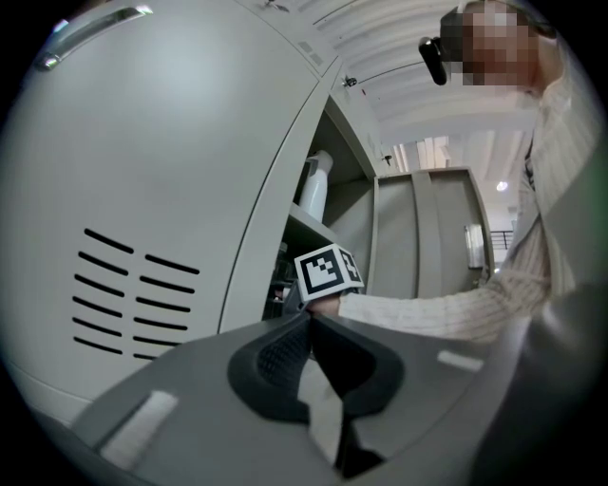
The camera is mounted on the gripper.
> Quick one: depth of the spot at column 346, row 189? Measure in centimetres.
41.9 cm
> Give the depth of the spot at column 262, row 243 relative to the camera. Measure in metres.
0.097 m
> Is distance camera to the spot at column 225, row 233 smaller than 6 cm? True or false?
false
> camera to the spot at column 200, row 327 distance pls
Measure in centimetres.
6.4 cm
